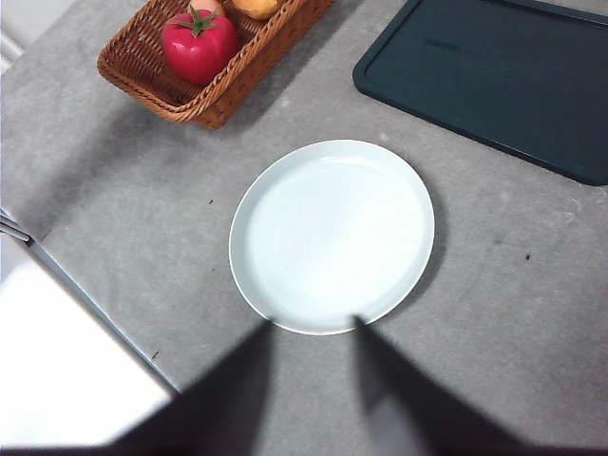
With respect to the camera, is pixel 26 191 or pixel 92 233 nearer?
pixel 92 233

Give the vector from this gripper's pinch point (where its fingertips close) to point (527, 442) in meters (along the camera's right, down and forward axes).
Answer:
(0.142, 0.113, 0.161)

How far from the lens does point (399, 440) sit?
0.256 feet

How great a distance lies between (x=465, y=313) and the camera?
32.9 centimetres

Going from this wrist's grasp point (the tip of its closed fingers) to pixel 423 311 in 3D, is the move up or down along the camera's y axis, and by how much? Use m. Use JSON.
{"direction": "down", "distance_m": 0.037}

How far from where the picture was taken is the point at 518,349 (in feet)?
1.012

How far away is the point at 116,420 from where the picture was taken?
0.377m

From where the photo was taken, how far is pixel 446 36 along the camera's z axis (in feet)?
1.443

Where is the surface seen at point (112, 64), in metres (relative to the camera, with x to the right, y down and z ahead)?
(-0.232, -0.190, 0.502)

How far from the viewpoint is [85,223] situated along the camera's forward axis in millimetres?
488

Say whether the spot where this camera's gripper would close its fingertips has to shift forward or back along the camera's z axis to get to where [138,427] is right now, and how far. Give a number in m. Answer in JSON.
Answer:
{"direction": "back", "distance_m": 0.053}

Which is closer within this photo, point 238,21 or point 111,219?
point 111,219

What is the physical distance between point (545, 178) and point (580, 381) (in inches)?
6.22

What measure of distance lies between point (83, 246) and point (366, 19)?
406 millimetres

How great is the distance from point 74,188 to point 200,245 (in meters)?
0.206

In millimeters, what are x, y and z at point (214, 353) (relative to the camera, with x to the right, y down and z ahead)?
(-86, 112, 377)

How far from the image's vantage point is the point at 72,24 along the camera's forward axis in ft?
2.213

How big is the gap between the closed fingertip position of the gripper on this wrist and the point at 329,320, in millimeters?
235

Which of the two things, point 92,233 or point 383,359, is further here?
point 92,233

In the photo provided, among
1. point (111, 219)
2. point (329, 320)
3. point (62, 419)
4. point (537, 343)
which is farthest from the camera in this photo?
point (111, 219)

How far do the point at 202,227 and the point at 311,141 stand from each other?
142 millimetres

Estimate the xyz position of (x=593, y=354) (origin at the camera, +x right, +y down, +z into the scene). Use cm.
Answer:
(19.2, 8.8, 29.3)

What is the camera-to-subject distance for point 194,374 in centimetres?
37.5

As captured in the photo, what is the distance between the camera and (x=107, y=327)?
0.421 meters

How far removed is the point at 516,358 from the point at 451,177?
157 millimetres

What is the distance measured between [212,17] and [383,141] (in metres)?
0.236

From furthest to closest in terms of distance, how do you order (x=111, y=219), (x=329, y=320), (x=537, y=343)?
(x=111, y=219) > (x=329, y=320) > (x=537, y=343)
